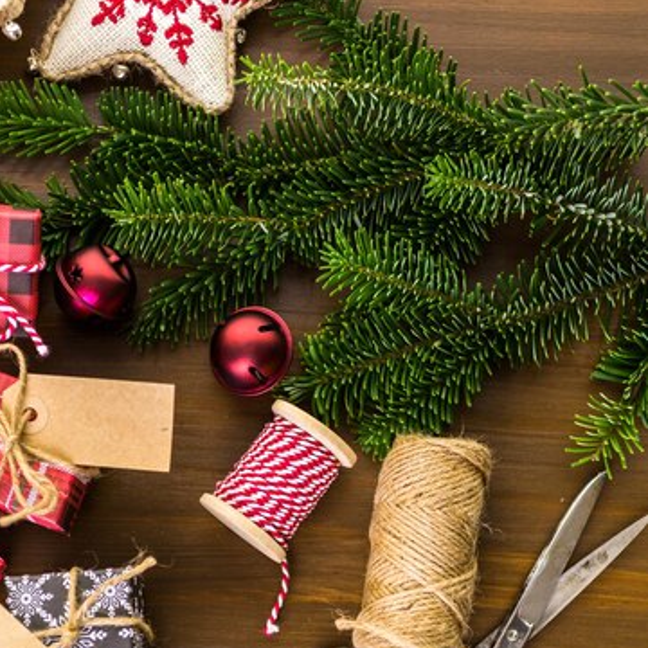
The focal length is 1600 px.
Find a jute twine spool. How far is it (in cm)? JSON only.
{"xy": [423, 553], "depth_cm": 76.5}
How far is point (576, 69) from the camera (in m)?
0.81
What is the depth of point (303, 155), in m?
0.77
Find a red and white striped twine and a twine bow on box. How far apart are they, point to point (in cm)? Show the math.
Red and white striped twine: at (279, 488), depth ~ 77.1 cm
Twine bow on box: at (9, 440), depth ~ 77.3 cm
Gap across the image ~ 13.3 cm
Depth gap = 77.3 - 77.1 = 0.2 cm
Distance = sqrt(gap across the image**2 + depth gap**2) = sqrt(13.3**2 + 0.2**2) = 13.3 cm
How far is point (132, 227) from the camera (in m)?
0.76
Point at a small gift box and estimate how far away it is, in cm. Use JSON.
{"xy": [9, 456], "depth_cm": 77.4}
